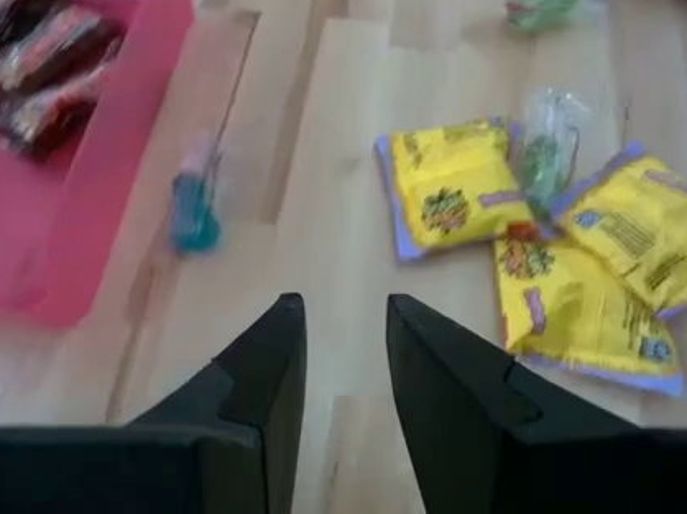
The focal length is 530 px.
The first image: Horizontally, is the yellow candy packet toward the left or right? Right
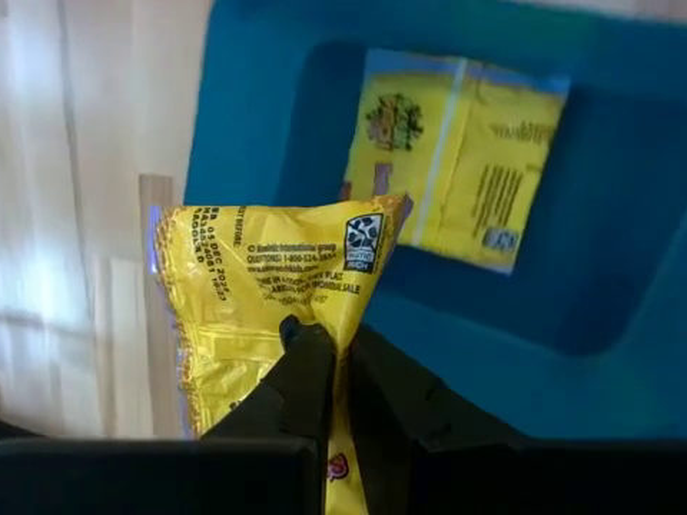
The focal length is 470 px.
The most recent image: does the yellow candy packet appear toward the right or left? Right
